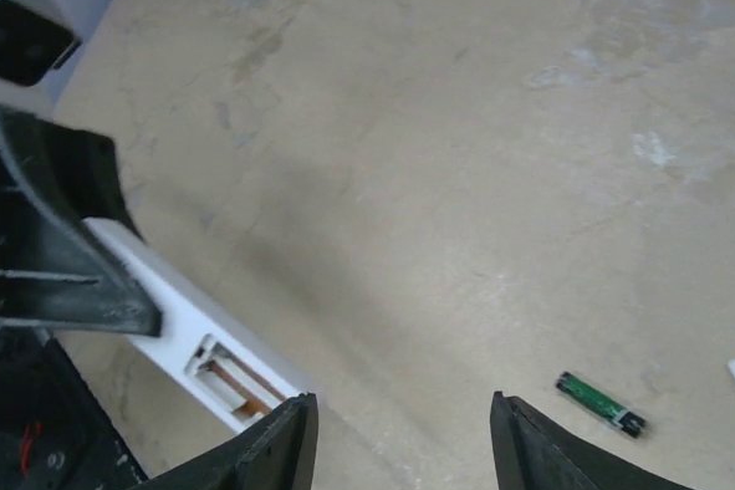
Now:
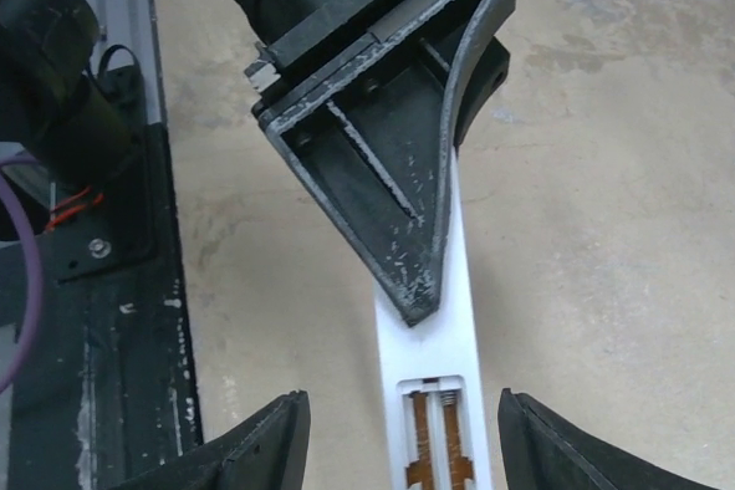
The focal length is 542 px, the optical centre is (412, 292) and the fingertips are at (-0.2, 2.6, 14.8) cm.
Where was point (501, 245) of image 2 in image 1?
[289, 239]
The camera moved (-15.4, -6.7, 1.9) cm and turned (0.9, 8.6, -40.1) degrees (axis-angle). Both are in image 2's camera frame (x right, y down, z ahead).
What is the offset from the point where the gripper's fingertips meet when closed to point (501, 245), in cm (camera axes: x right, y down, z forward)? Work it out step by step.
In image 1: (289, 239)
Lens distortion: small
Without the rotation = (289, 239) rotated by (-0.9, -8.6, 40.1) degrees = (271, 148)
Disparity in x = 271 - 501 = -230 px
Pixels from centre = 271 - 412 = -141 px
Depth = (focal length · move right - pixels from centre · move ahead) / disparity = (542 · (-15.4) - (-141) · 1.9) / (-230) = (-8346.8 - (-267.9)) / (-230) = -8078.9 / (-230) = 35.1 cm
Right of the camera = (x - centre x) · depth / focal length = (501 - 412) · 35.1 / 542 = 5.8 cm
Down from the camera = (y - centre y) · depth / focal length = (245 - 292) · 35.1 / 542 = -3.0 cm
From the fingertips = (right, down, depth) - fingertips = (5.8, -3.0, 35.1) - (-0.2, 2.6, 14.8) = (6.0, -5.6, 20.3) cm
Between the fingers? no
